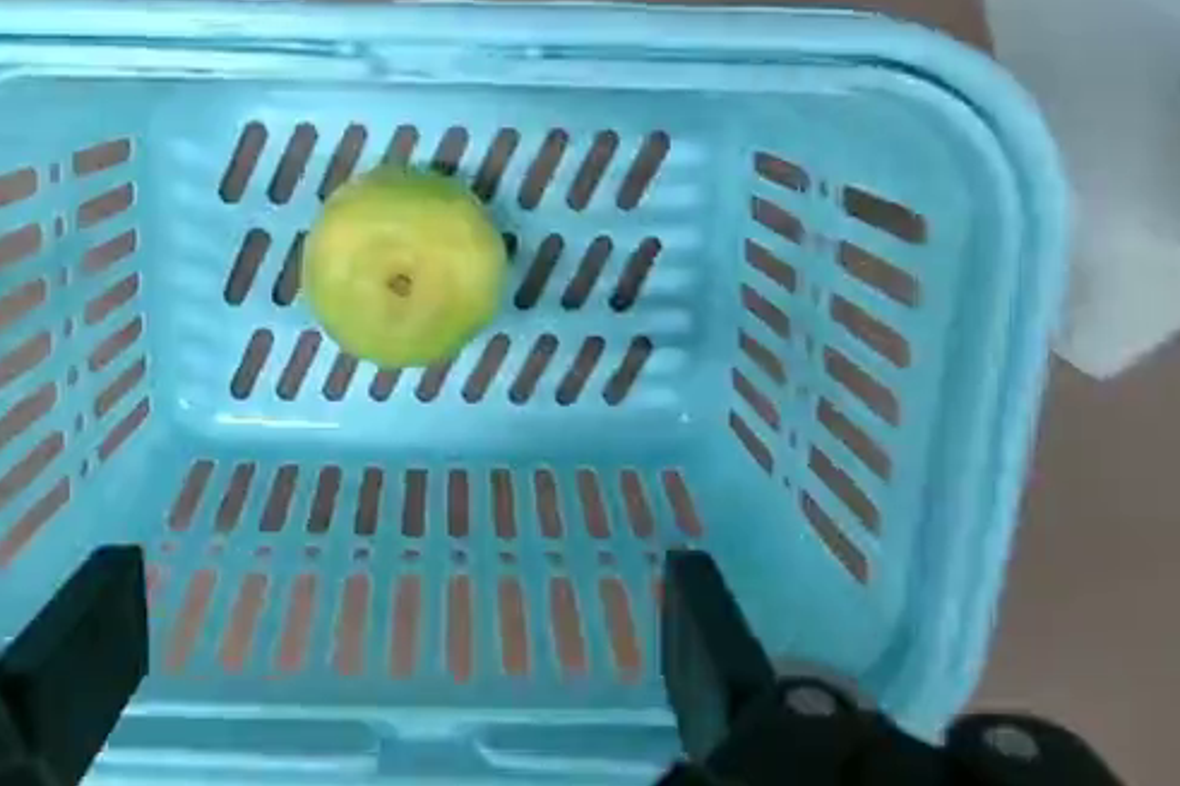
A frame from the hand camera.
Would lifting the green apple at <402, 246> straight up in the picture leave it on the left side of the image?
yes
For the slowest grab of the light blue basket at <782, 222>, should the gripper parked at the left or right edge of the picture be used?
left
